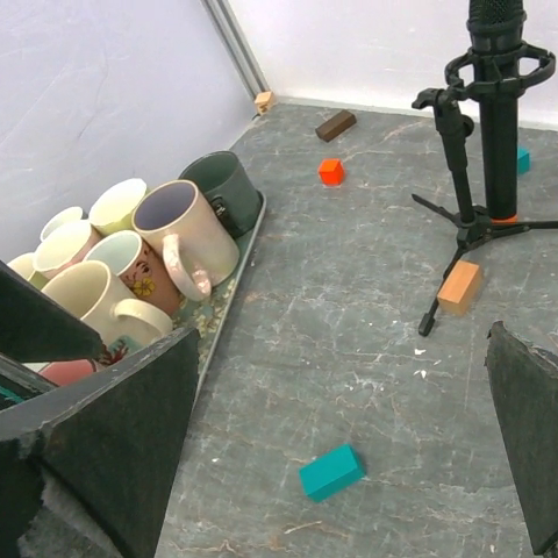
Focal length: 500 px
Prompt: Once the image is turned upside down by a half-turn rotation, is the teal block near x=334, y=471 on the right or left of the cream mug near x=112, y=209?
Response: Left

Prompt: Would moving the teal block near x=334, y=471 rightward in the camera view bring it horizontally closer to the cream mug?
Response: No

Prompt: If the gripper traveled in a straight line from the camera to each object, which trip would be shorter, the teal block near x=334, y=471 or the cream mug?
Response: The teal block

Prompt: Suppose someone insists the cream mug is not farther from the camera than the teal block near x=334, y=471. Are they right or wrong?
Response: Wrong

